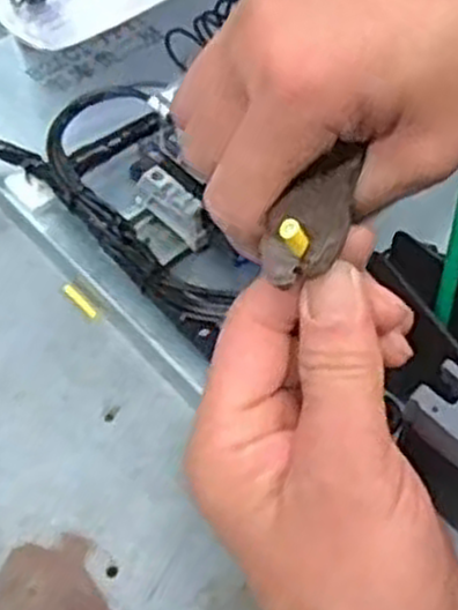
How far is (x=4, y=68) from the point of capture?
18.54 inches

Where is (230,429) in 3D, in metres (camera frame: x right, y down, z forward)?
(0.001, 0.036, 0.284)

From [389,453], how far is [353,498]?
0.017 metres

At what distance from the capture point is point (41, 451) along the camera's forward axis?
368mm

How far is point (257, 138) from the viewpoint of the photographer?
26.8 cm

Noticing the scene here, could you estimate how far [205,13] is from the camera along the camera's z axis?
1.493 ft

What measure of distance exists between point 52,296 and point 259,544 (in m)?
0.175

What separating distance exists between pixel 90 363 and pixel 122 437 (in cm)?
3.6

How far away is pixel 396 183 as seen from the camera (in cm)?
28.2

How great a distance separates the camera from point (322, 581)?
0.864ft

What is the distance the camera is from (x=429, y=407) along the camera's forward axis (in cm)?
30.0

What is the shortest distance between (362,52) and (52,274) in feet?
0.666

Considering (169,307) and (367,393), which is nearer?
(367,393)

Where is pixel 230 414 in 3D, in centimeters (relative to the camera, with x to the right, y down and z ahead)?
(0.1, 3.2, 28.6)

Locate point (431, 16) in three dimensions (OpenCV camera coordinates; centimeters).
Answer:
(6.0, -8.5, 25.5)

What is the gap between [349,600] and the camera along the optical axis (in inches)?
10.30

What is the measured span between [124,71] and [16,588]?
0.832ft

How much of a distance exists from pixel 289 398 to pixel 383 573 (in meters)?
0.060

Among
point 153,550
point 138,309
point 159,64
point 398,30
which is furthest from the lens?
point 159,64

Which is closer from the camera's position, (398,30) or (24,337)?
(398,30)

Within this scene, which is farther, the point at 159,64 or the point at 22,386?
the point at 159,64

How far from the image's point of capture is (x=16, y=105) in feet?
1.497

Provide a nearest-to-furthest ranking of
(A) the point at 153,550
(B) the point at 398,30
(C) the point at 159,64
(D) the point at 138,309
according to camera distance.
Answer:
(B) the point at 398,30, (A) the point at 153,550, (D) the point at 138,309, (C) the point at 159,64
